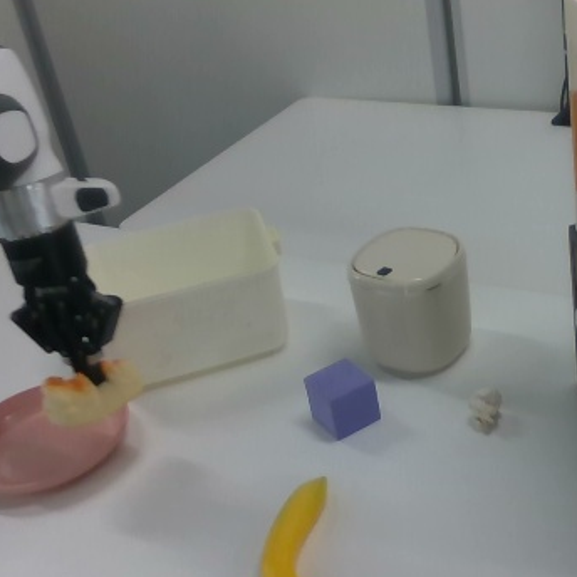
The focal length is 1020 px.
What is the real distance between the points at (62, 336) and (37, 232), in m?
0.12
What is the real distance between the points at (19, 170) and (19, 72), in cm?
11.2
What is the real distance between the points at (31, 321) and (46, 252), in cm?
10.8
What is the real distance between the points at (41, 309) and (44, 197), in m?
0.13
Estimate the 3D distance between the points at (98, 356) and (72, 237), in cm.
13.5
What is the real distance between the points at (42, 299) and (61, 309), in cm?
2.9
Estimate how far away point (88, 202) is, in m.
1.04
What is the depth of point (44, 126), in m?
1.01
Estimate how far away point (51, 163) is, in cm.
102.0
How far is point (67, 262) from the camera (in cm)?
104.3
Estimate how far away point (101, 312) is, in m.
1.06
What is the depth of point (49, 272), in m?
1.03
